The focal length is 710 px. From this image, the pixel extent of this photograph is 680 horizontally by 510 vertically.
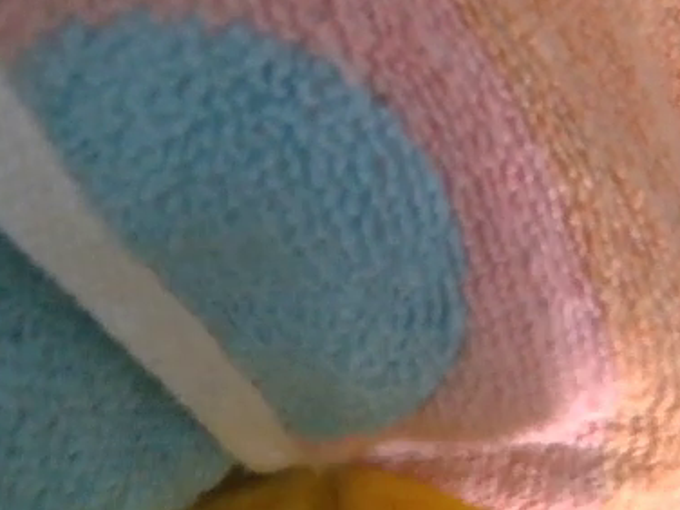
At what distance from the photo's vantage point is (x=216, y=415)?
7.6 cm

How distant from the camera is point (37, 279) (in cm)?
6.8

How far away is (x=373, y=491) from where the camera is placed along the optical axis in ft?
0.267

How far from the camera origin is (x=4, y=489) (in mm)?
66

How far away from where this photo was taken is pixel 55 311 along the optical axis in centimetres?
6.9
